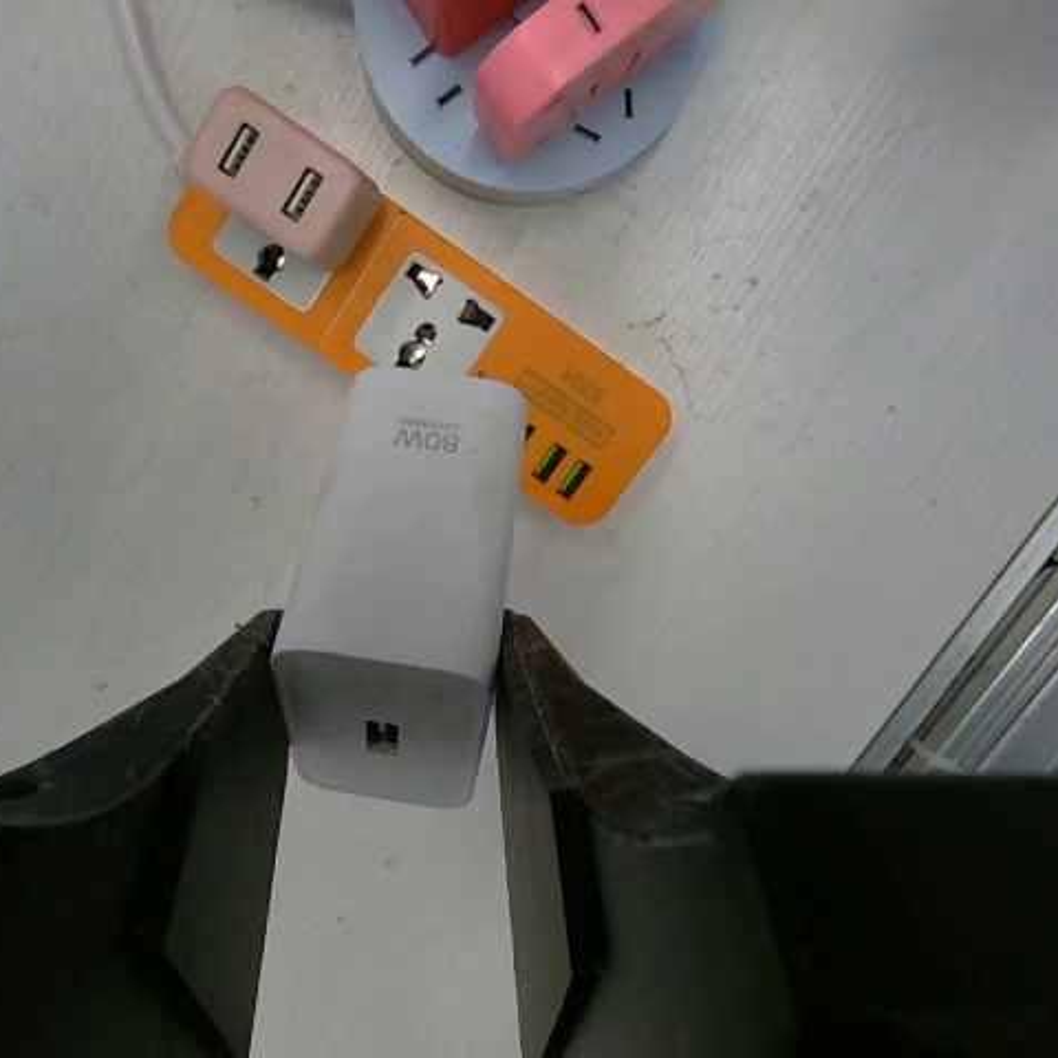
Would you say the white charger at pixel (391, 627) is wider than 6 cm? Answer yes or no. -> No.
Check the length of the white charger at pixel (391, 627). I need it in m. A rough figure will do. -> 0.07
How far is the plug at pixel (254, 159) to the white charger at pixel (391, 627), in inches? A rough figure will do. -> 5
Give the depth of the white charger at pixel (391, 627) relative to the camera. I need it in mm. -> 117
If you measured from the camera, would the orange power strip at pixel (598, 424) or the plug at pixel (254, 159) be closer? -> plug
